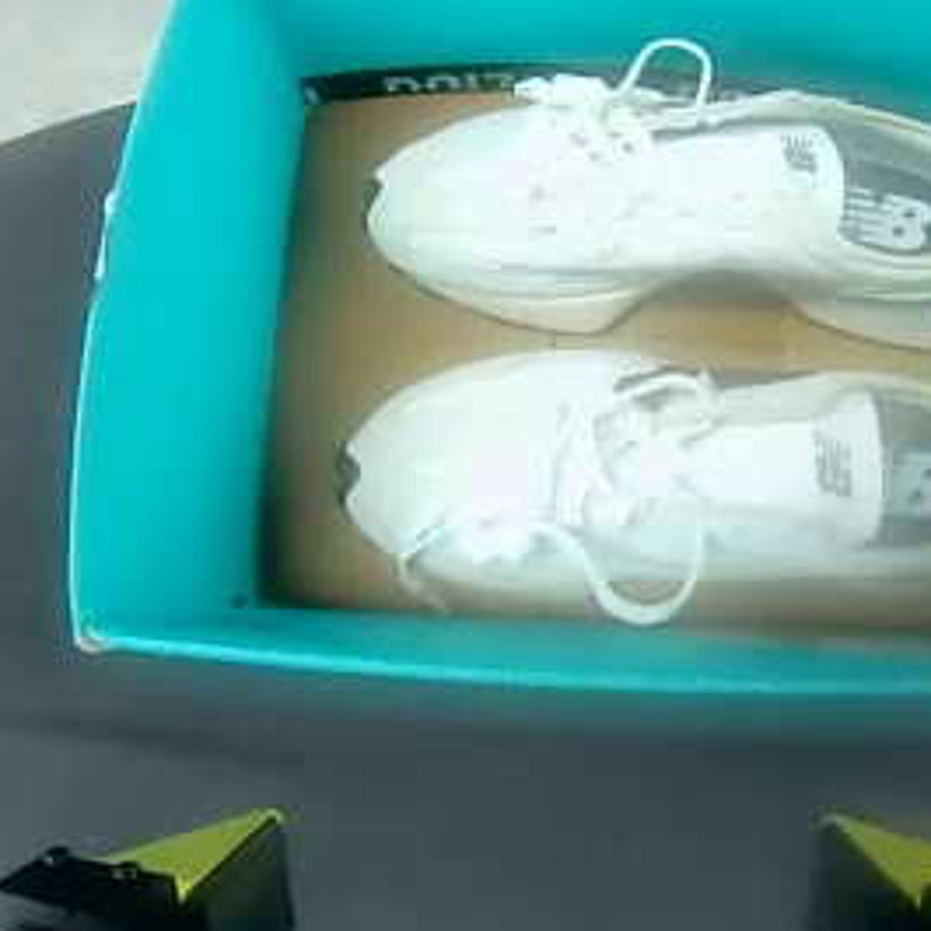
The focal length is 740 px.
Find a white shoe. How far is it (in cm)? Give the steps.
Position in the image: (551, 474)
Edge pixels: (695, 590), (712, 377)
Size in the image = √((712 − 695)² + (590 − 377)²) = 214 px
Real size ≈ 7.5 cm
Distance from the camera = focal length × real size ÷ size in the image = 740 × 7.5 ÷ 214 = 25.9 cm
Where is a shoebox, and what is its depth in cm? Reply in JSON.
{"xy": [362, 334], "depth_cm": 33.7}
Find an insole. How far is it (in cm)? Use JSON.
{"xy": [901, 211], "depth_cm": 29.1}
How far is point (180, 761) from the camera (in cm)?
34.7
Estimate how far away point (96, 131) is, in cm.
34.2
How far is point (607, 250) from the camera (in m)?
0.272
